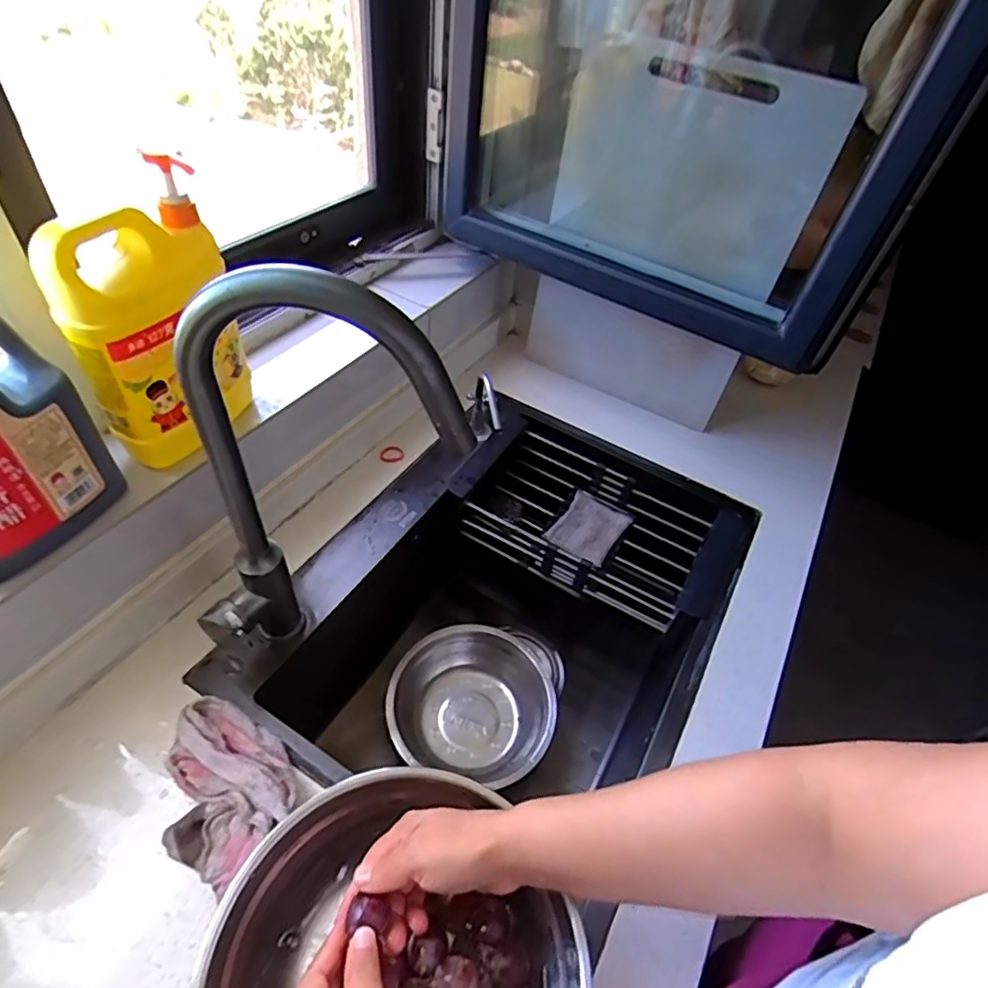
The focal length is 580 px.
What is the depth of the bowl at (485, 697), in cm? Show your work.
Endpoints: (384, 707), (558, 707)
Real span ~ 22.9 cm
Span in pixels = 558 - 384 = 174 px
Distance from the camera = focal length * real span / span in pixels = 580 * 22.9 / 174 = 76.3 cm
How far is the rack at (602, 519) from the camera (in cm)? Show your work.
Endpoints: (466, 462), (731, 583)
Real span ~ 41.3 cm
Span in pixels = sqrt((731 - 466)**2 + (583 - 462)**2) = 291 px
Distance from the camera = focal length * real span / span in pixels = 580 * 41.3 / 291 = 82.3 cm
